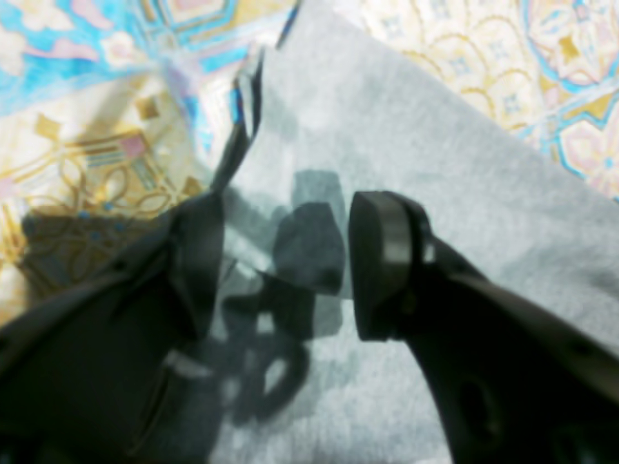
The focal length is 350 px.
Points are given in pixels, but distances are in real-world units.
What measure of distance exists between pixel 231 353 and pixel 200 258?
0.163 feet

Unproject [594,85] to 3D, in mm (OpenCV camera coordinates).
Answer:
(165, -85, 207)

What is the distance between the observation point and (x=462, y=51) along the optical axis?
0.572 feet

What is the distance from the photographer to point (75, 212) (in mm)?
124

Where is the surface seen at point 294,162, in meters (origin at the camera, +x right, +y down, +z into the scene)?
(-0.006, -0.026, 0.132)

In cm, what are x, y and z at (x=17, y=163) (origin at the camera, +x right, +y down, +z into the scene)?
(-10.2, -2.4, 11.8)

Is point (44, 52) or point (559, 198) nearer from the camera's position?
point (44, 52)

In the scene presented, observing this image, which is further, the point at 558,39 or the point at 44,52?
the point at 558,39

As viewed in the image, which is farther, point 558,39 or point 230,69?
point 558,39

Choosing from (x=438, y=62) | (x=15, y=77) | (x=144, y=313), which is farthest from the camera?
(x=438, y=62)

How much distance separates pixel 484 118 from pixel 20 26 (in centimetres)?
18.3

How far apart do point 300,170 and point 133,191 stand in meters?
0.06

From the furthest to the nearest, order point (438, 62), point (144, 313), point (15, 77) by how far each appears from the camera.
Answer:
point (438, 62) > point (15, 77) > point (144, 313)

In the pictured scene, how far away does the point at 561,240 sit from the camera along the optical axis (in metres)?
0.17

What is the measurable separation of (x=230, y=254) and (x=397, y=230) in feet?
0.21

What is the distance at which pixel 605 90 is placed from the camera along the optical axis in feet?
0.69

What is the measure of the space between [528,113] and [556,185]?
45 mm

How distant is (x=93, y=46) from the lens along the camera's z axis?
0.404ft

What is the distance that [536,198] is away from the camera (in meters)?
0.17

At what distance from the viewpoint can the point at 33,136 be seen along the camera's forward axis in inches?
4.68

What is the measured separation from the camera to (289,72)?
0.14 metres

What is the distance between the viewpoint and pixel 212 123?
5.41 inches

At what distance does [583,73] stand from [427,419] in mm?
207
